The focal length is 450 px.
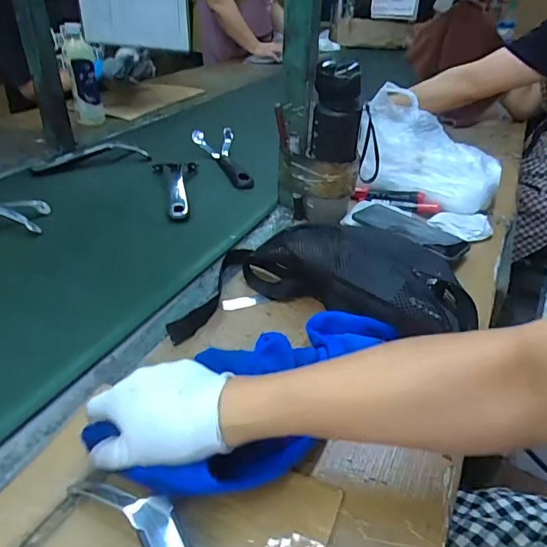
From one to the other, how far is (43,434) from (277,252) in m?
0.32

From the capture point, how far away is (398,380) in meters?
0.31

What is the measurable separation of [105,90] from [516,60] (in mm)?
1152

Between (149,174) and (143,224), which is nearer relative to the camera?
(143,224)

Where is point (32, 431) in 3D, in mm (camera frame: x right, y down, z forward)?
(-211, 138, 398)

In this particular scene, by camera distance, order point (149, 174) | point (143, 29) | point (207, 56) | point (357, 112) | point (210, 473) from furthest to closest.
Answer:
point (207, 56)
point (149, 174)
point (143, 29)
point (357, 112)
point (210, 473)

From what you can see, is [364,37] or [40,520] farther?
[364,37]

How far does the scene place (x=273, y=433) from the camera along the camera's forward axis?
0.32 m

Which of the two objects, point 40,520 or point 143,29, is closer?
point 40,520

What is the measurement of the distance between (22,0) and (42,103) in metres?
0.19

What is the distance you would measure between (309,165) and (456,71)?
528 millimetres

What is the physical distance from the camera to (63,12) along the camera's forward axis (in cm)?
128.7

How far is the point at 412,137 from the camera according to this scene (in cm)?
75.7

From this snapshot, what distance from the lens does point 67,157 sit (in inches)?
34.51

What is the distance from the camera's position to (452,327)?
45.1 centimetres

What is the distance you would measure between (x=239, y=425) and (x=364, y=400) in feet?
0.29

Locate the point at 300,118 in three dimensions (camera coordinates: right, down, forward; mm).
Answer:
(41, -231, 677)

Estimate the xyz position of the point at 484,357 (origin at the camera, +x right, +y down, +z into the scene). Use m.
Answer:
(0.139, 0.055, 0.298)

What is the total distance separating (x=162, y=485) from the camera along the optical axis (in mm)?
324

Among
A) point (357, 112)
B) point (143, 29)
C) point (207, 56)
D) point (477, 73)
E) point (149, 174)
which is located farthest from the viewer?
point (207, 56)

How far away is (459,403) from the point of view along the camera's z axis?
0.30m

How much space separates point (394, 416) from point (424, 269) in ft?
0.81

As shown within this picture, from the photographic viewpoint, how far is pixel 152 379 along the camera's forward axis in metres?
0.35
